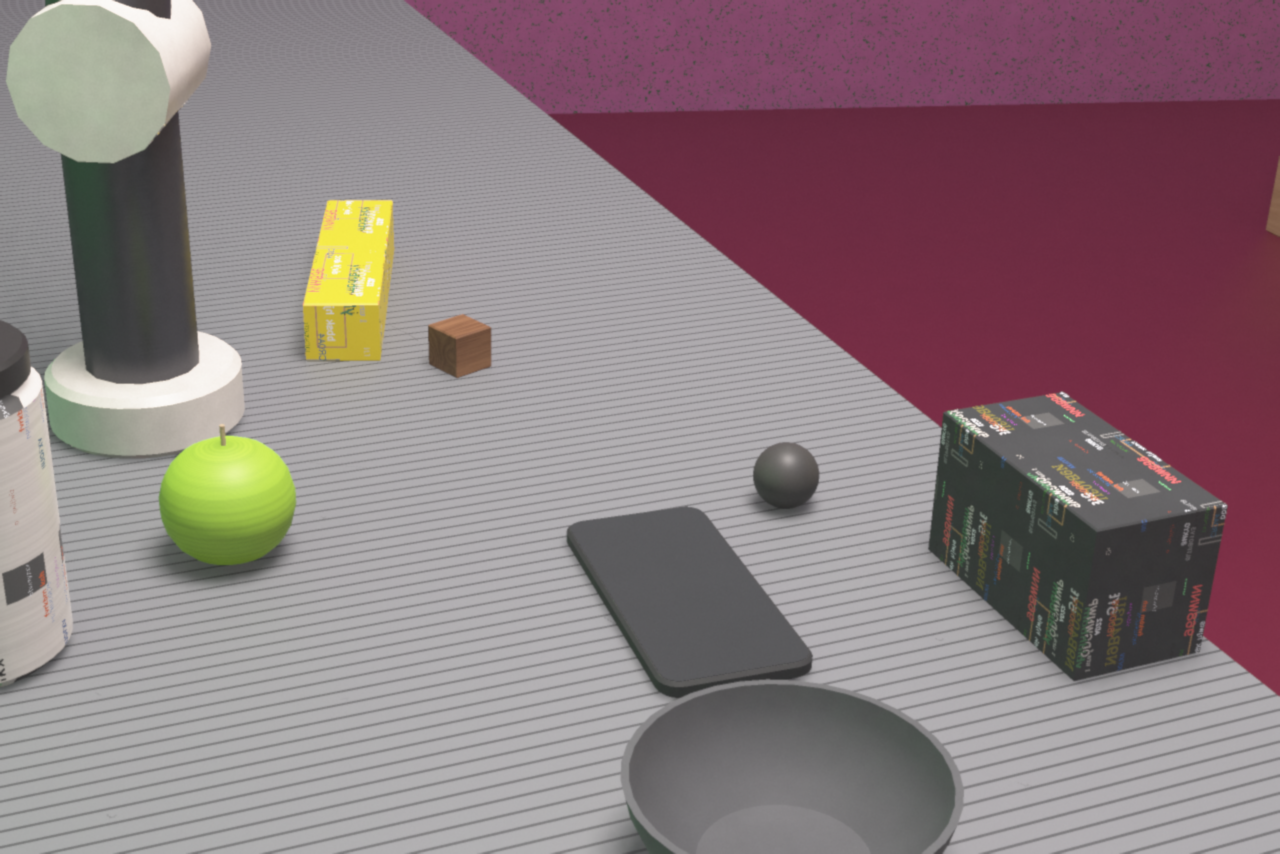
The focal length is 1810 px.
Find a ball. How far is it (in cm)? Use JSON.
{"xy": [786, 475], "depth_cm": 90.1}
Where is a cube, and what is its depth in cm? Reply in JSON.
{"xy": [459, 346], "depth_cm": 104.7}
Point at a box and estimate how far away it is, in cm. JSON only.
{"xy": [1075, 534], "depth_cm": 76.7}
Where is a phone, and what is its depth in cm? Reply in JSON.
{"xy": [686, 601], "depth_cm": 82.1}
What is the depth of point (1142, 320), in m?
3.309
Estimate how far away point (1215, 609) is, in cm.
239.5
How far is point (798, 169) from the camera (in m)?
4.073
